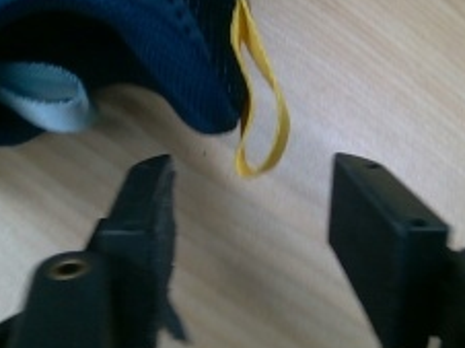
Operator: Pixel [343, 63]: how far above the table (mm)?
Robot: 0 millimetres
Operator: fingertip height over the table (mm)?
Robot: 36 millimetres
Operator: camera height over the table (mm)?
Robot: 145 millimetres
